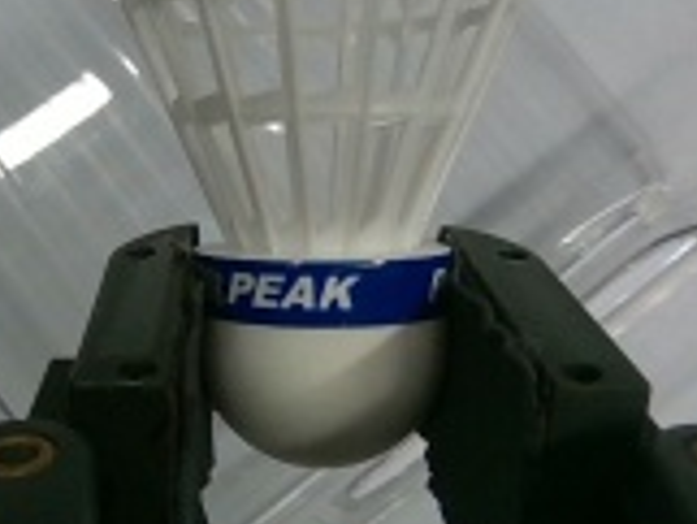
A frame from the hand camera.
**Question:** From the camera, how far is point (521, 158)?
(A) 61 mm (B) 121 mm (C) 242 mm
**Answer:** C

**Question:** Please report the distance between the lens and point (110, 127).
(A) 65 mm (B) 121 mm (C) 227 mm
**Answer:** C

**Question:** Could you work out the distance between point (621, 318) and point (23, 210)?
(A) 147 mm (B) 304 mm (C) 212 mm (D) 103 mm
**Answer:** A

